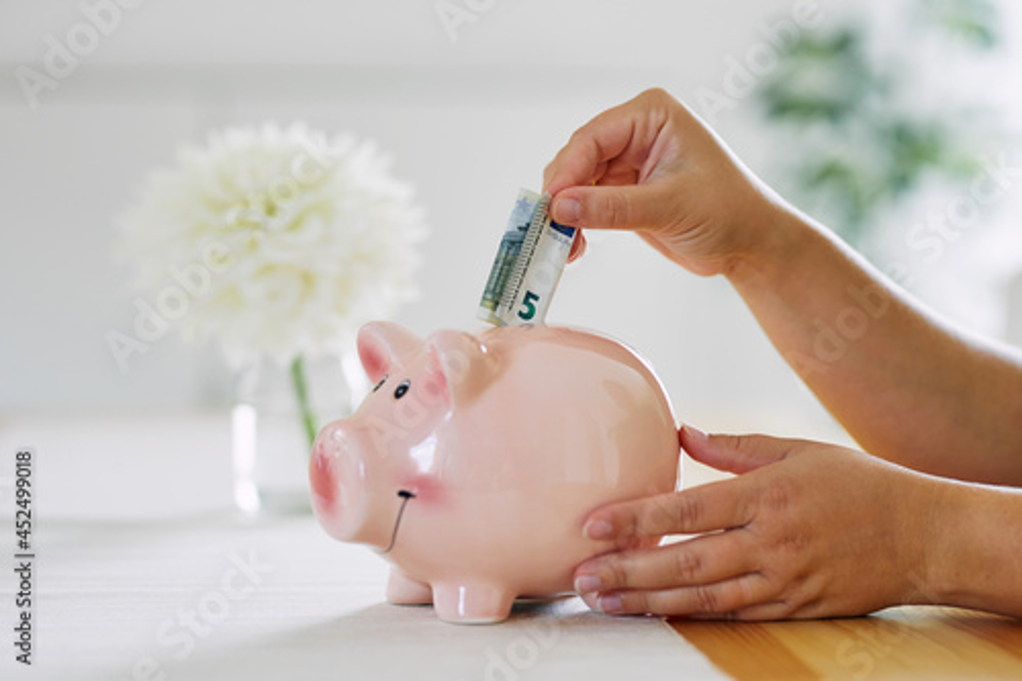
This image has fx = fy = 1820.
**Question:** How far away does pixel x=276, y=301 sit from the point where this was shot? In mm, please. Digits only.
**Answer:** 1105

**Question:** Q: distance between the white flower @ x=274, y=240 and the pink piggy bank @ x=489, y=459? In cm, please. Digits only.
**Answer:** 36.1

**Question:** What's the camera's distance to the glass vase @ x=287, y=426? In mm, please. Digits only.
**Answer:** 1147

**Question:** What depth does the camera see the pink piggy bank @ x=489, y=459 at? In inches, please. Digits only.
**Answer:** 31.1

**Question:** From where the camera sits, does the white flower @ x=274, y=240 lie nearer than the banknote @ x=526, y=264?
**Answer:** Nope.

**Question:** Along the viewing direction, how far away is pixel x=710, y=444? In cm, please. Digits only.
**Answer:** 83.4

